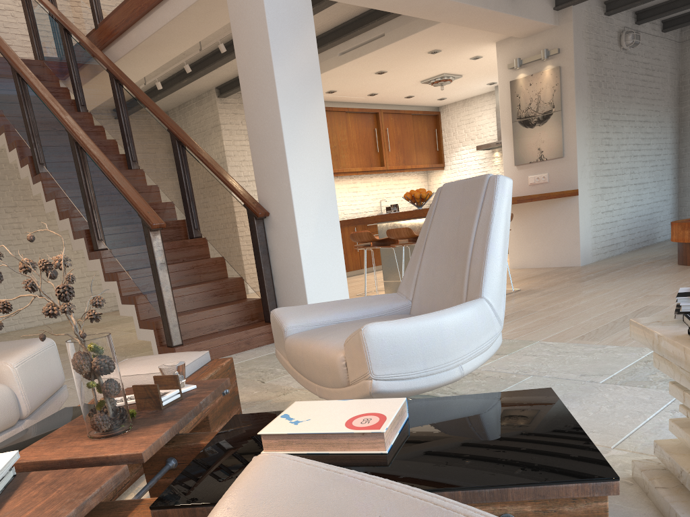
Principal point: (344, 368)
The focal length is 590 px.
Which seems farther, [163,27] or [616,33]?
[616,33]

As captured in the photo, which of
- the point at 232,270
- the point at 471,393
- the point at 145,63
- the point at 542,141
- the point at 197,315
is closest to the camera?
the point at 471,393

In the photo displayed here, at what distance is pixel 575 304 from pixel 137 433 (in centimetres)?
405

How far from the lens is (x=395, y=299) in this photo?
2865mm

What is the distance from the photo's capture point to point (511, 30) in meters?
6.64

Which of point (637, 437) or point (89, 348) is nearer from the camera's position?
point (89, 348)

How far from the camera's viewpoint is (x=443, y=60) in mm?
7836

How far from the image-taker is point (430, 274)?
2730mm

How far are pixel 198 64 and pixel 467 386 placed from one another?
6252 millimetres

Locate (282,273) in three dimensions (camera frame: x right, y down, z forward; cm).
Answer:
(-50, -76, 475)

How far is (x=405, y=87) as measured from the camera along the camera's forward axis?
30.1 ft

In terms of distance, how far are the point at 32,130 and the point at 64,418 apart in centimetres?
435

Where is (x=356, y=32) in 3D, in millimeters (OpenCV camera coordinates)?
(130, -3712, 6497)

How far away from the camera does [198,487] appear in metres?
1.31

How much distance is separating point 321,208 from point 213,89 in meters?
5.15

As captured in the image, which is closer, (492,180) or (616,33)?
(492,180)

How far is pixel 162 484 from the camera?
177 centimetres

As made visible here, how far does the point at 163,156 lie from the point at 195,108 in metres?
4.06

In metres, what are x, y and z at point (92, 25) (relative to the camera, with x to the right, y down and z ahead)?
(-2.81, -3.82, 6.54)

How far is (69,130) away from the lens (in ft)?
15.3

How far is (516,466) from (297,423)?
552 mm

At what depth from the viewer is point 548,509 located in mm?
1164

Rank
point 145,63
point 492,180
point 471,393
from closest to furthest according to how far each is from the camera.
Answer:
point 492,180 < point 471,393 < point 145,63
